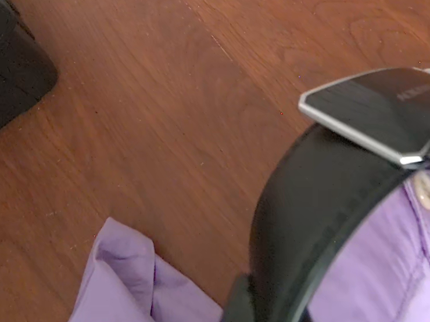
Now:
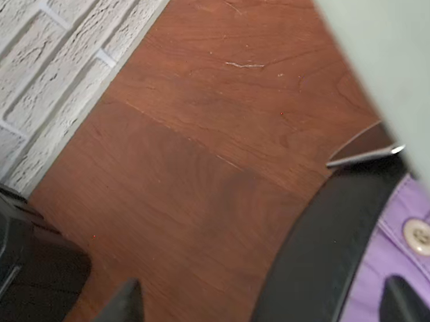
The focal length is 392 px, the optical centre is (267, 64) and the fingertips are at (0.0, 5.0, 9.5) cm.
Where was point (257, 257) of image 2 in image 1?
[217, 140]
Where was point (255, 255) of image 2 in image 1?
[216, 138]
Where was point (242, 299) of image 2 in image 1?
[192, 170]
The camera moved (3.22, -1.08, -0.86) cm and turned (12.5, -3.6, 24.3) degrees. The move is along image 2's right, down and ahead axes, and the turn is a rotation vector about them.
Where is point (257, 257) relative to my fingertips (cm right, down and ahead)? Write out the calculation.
In image 1: (217, 140)
Lens distortion: small
With the camera's turn undone = (217, 140) rotated by (-12.5, 3.6, -24.3) degrees = (295, 241)
Disparity in x = 295 - 257 = 38 px
Pixels from centre = 295 - 267 = 28 px
Depth = (focal length * move right - pixels from centre * move ahead) / disparity = (392 * 3.22 - 28 * (-0.86)) / 38 = (1262.24 - (-24.08)) / 38 = 1286.32 / 38 = 33.9 cm
Right of the camera: about -0.9 cm
Down from the camera: about 15.6 cm
Offset = (right, down, depth) - fingertips = (-0.9, 15.6, 33.9) - (0.0, 5.0, 9.5) = (-0.9, 10.6, 24.4) cm
Between the fingers? no
